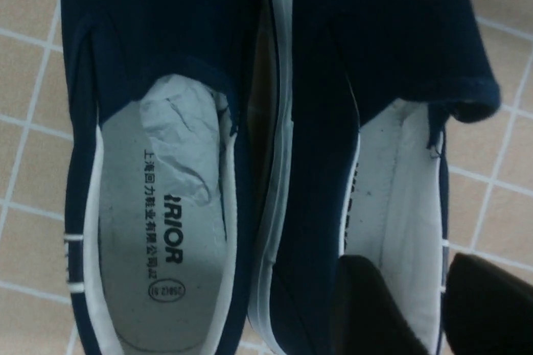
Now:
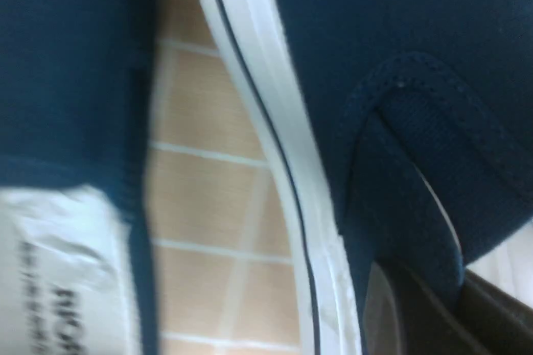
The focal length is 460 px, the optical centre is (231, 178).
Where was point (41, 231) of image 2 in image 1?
[163, 152]
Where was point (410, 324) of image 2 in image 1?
on the gripper
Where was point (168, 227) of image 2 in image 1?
hidden
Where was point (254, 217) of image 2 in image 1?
hidden
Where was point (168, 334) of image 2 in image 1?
hidden
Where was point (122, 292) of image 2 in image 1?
[214, 210]
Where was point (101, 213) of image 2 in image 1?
[209, 143]
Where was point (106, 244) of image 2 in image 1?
[208, 168]
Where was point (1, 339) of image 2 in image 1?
[120, 235]
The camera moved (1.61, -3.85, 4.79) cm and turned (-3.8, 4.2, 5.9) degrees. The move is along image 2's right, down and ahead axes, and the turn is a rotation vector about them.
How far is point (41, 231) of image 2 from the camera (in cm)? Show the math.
Match in image 1: (163, 152)
Lens distortion: small
Without the rotation = (163, 152) rotated by (3.8, -4.2, -5.9) degrees = (124, 130)
Parallax in y = 130 - 231 = -101 px
Pixels from centre = 130 - 178 = -48 px
Depth = (focal length * move down - pixels from centre * move ahead) / parallax = (460 * (-3.85) - (-48) * 4.79) / (-101) = (-1771 - (-229.92)) / (-101) = -1541.08 / (-101) = 15.3 cm
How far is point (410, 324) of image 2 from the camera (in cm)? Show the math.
Match in image 1: it moves with the camera, so can't triangulate
Depth by eye ≈ 8.3 cm
